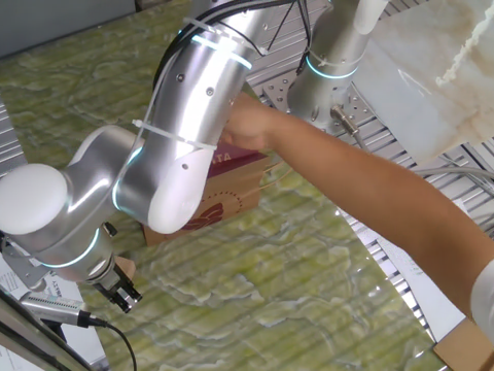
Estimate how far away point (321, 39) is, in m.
1.020
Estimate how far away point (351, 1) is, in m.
0.898
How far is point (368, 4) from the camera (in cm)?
88.5
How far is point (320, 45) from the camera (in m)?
1.031
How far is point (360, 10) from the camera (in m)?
0.901
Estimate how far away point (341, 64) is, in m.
1.048
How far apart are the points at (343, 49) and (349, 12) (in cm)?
9.9
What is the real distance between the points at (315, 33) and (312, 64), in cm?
7.6
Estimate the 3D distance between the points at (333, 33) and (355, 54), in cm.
7.8
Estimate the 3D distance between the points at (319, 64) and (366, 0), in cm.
20.8
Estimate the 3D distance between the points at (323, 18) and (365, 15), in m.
0.115
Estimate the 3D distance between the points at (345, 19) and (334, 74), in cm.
15.5
